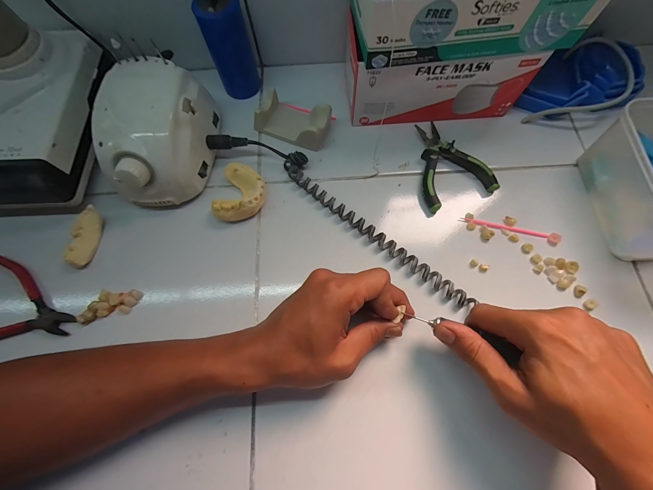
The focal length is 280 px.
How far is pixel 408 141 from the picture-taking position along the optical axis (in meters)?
0.340

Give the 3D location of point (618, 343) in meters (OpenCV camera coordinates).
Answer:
(0.203, 0.069, 0.192)

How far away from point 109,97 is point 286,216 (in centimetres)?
20.5

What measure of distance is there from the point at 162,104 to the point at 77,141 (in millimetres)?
109

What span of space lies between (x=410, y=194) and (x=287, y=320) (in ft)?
0.681

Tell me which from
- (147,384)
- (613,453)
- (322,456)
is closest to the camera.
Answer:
(613,453)

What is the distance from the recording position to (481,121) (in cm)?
36.2

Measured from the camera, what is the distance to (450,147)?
32.6cm

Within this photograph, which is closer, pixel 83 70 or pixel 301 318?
pixel 301 318

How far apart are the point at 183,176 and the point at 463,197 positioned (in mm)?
314

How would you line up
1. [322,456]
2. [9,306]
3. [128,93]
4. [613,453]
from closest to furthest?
[613,453], [322,456], [128,93], [9,306]

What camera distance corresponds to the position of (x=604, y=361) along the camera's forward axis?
0.575ft

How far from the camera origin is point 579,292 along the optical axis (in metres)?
0.283

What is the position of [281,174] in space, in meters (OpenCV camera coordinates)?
(-0.055, -0.086, 0.335)

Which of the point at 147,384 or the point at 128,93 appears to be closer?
the point at 147,384

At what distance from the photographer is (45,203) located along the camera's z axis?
0.285 meters

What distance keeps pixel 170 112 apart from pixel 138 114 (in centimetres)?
2.9

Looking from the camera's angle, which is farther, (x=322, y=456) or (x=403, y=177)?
(x=403, y=177)

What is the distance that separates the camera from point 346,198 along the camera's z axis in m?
0.317

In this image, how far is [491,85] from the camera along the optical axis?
1.008 feet

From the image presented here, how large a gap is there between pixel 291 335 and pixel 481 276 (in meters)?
0.210

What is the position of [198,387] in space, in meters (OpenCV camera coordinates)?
(-0.100, 0.111, 0.215)

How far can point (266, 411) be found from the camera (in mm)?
255
